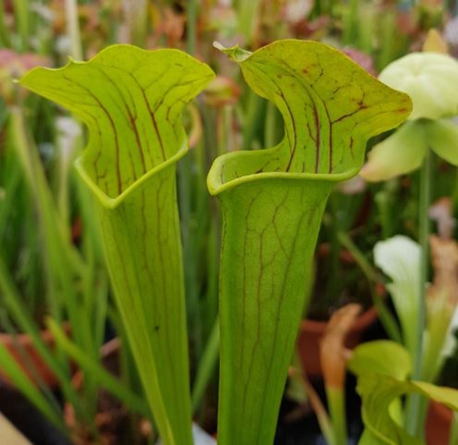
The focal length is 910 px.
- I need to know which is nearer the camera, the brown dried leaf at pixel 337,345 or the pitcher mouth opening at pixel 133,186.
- The pitcher mouth opening, I think.
